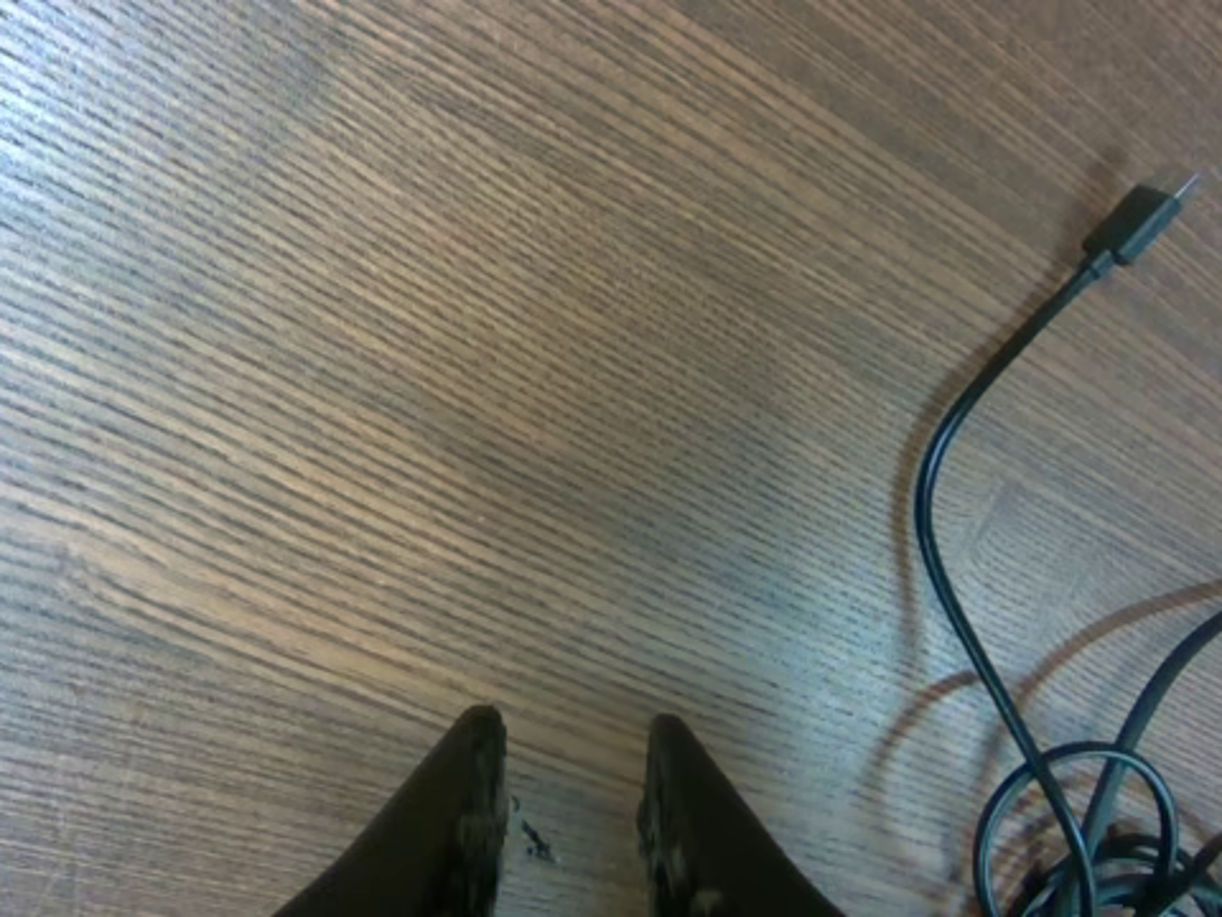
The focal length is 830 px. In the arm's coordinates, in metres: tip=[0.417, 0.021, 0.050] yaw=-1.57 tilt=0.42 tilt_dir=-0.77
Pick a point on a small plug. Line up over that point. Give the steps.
Small plug: pixel (1146, 212)
Going straight down, the gripper lands at: (479, 589)
Gap right in the image ~ 0.146 m
Gap up in the image ~ 0.074 m
Image right, in the arm's axes = (cos(yaw), sin(yaw)) = (cos(-1.57), sin(-1.57)) = (0.001, -1.000)
Image up, in the arm's axes = (-sin(yaw), cos(yaw)) = (1.000, 0.001)
Move = gap right * image right + gap up * image up = 0.146 * (0.001, -1.000) + 0.074 * (1.000, 0.001) = (0.074, -0.146) m
Goal = tip + move = (0.417, 0.021) + (0.074, -0.146) = (0.491, -0.125) m
Distance to move = sqrt(0.074**2 + (-0.146)**2) = 0.164 m
Lined up before the move (within 0.02 m)? 0.164 >= 0.02, so no
